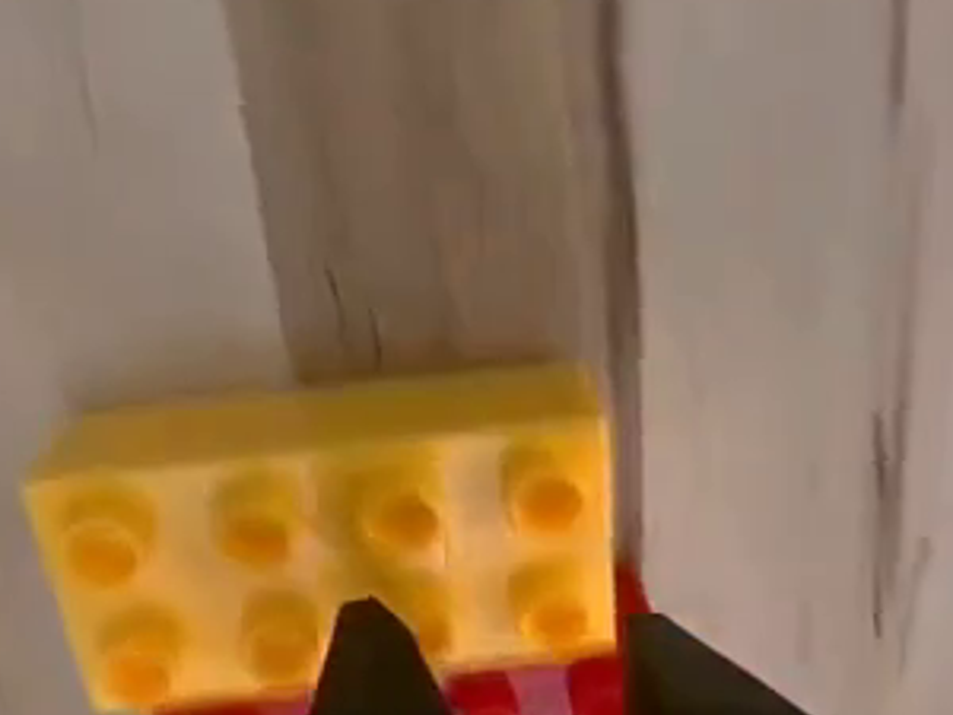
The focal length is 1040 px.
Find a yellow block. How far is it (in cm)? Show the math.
Pixel: (243, 510)
Edge pixels: (47, 571), (612, 504)
Span in the image = √((612 - 47)² + (571 - 504)²) = 569 px
True span ≈ 6.4 cm
Distance from the camera = focal length × true span / span in the image = 1040 × 6.4 / 569 = 11.7 cm
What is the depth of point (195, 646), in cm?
12.1
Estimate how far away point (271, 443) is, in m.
0.115
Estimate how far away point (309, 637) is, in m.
0.120
